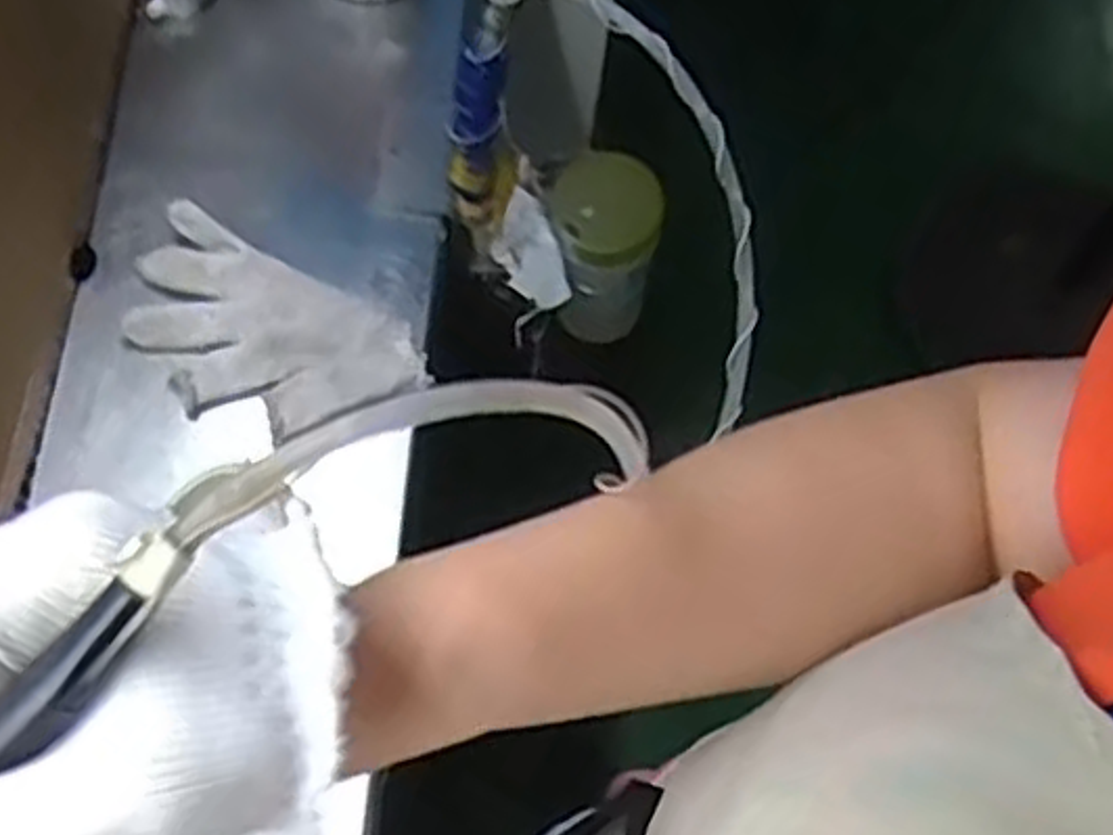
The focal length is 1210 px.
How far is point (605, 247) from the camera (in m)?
0.831
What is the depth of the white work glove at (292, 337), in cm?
71.1
